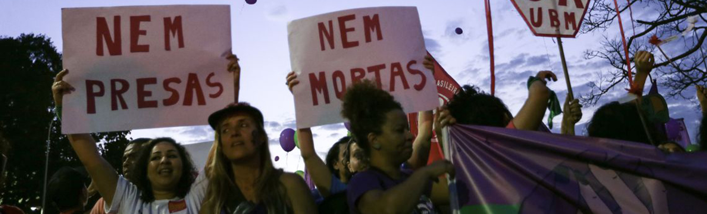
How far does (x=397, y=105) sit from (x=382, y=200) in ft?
1.78

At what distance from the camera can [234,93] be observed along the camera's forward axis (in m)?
3.93

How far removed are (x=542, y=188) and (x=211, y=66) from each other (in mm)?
1993

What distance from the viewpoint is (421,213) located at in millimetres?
2768

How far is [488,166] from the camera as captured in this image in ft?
9.83

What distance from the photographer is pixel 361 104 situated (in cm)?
291

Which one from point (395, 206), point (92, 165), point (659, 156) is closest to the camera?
point (395, 206)

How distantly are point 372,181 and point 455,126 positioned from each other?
609 millimetres

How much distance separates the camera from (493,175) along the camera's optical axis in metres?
2.97

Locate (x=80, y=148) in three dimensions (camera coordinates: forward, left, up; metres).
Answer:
(3.62, 1.40, -0.21)

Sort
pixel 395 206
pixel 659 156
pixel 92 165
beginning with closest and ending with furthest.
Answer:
pixel 395 206 → pixel 659 156 → pixel 92 165

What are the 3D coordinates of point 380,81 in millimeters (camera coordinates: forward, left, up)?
(3969, -151, 146)

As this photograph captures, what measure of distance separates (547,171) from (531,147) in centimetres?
12

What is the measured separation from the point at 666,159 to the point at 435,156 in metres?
2.89

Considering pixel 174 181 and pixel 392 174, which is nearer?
pixel 392 174

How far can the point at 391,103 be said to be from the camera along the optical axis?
2.90 meters

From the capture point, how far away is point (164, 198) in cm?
368

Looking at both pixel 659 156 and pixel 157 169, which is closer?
pixel 659 156

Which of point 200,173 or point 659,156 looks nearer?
point 659,156

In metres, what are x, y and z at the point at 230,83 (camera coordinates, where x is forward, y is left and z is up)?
(3.95, 0.69, 0.13)

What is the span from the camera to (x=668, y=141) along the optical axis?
15.0ft

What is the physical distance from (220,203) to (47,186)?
6.56 ft

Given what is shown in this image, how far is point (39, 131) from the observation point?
23328 mm
